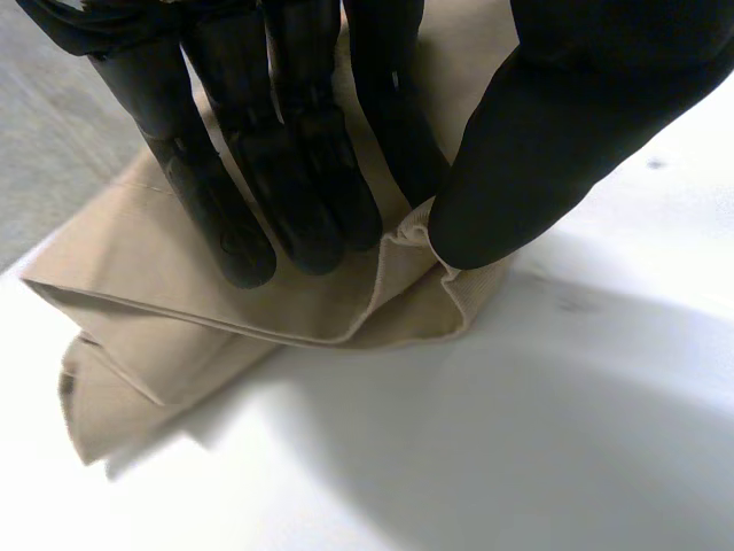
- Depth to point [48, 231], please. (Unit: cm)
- approximately 59.5 cm
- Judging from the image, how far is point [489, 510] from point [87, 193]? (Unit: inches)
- approximately 25.3 in
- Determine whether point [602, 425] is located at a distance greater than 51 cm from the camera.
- no
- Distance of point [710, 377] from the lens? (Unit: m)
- approximately 0.214 m
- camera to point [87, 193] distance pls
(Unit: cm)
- approximately 61.5 cm
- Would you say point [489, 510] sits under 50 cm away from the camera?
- yes
